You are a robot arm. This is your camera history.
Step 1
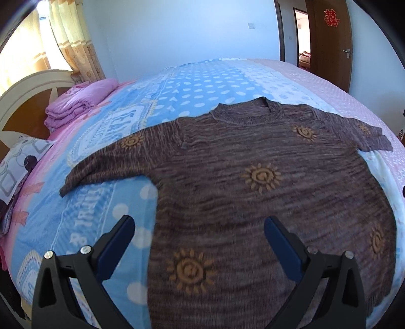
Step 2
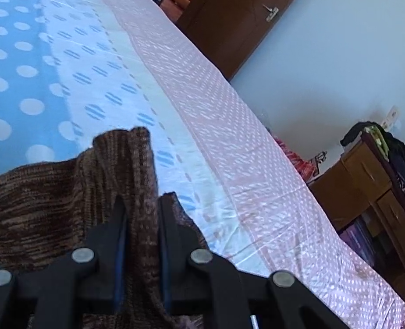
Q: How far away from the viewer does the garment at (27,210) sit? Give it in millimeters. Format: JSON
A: {"estimate_mm": 123}
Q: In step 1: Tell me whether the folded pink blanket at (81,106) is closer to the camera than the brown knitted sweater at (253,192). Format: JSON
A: {"estimate": false}
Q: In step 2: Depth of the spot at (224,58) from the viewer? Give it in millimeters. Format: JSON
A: {"estimate_mm": 2362}
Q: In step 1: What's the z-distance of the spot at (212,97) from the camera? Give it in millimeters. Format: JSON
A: {"estimate_mm": 436}
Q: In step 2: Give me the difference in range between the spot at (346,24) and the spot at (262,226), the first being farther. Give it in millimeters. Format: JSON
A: {"estimate_mm": 1281}
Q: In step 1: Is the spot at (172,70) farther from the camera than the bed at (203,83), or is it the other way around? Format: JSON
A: {"estimate": "spot at (172,70)"}
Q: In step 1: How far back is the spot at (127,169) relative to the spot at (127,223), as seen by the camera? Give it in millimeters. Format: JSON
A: {"estimate_mm": 154}
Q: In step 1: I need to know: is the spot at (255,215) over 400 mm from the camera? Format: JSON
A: {"estimate": false}
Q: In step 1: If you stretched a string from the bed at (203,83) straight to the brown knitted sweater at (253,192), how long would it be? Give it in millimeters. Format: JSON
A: {"estimate_mm": 535}
